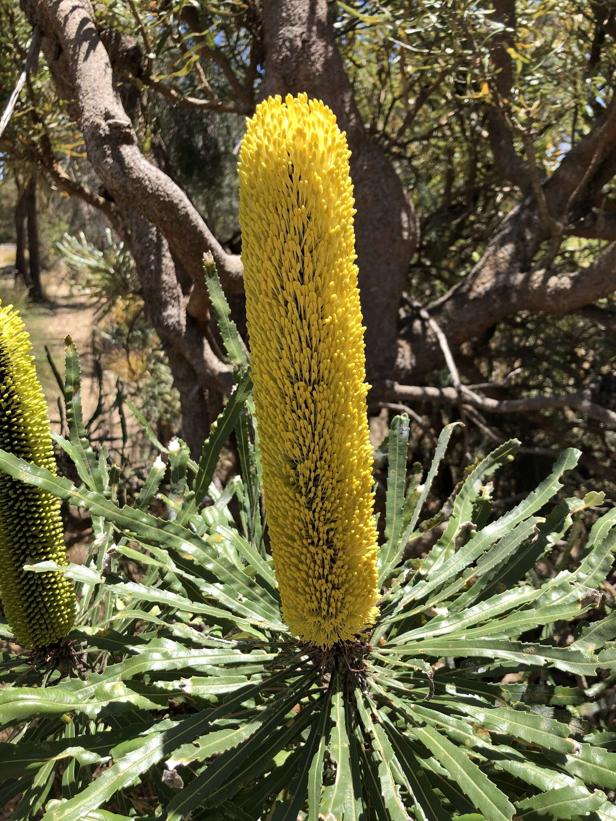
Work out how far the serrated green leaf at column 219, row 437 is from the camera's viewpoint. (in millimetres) Around 484 mm.
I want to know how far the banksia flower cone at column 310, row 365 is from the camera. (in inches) Around 15.3 in.
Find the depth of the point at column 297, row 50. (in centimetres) Around 70.0 cm.
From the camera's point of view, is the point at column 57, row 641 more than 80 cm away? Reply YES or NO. NO.
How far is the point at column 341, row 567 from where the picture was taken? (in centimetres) Around 41.9 cm.
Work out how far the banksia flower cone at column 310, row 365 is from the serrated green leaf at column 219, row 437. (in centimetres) Around 11.9 cm.
